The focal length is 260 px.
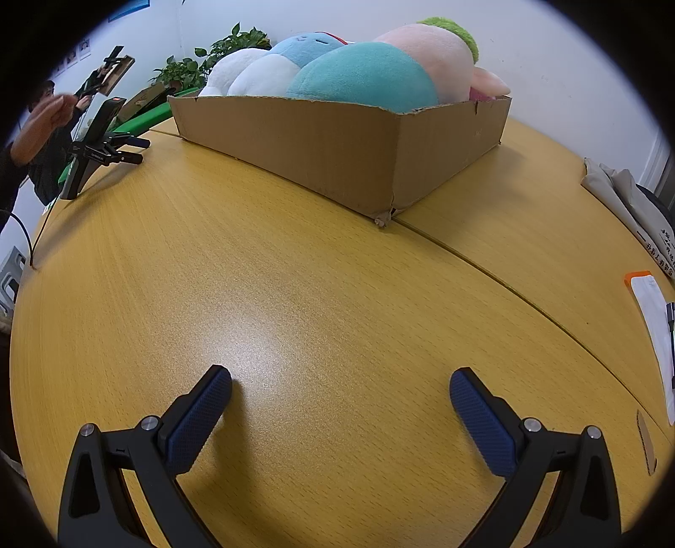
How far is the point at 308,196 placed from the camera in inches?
7.84

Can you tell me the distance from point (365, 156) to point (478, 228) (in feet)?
0.344

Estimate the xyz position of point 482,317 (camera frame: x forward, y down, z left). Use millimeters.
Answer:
(131, 17, -82)

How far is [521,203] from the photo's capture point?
0.205 m

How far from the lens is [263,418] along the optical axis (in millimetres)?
101

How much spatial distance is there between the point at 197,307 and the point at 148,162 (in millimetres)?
357

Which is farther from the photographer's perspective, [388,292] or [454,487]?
[388,292]

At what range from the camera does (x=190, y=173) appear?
0.245 metres

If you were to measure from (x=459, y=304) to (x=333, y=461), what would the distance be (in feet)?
0.347

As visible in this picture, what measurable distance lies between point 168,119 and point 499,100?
0.797 meters

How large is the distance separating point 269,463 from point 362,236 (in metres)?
0.143

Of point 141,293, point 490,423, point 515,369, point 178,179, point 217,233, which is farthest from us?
point 178,179

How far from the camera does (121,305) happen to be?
13.6 centimetres

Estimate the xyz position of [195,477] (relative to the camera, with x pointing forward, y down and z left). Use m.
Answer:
(0.080, 0.088, 0.067)

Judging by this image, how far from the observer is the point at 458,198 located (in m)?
0.202

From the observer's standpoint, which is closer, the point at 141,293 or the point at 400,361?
the point at 400,361

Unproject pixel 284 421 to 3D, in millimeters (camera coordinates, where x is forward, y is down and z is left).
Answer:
(101, 59, 24)

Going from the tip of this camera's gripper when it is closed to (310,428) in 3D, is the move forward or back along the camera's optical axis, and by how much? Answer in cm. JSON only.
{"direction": "back", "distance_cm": 3.0}

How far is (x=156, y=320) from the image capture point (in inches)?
5.14

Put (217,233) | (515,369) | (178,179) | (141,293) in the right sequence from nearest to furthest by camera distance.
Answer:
(515,369)
(141,293)
(217,233)
(178,179)

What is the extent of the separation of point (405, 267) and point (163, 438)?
0.485 feet

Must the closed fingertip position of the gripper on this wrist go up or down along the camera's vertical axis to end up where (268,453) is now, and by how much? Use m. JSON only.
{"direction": "down", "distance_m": 0.036}

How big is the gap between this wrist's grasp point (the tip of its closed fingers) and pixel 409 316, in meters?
0.042

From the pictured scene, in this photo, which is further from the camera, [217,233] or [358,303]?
[217,233]

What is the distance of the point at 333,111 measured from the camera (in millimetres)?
130

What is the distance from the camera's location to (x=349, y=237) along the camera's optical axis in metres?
0.169

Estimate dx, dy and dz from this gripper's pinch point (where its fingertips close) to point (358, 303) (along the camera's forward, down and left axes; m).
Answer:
(0.009, -0.028, -0.009)
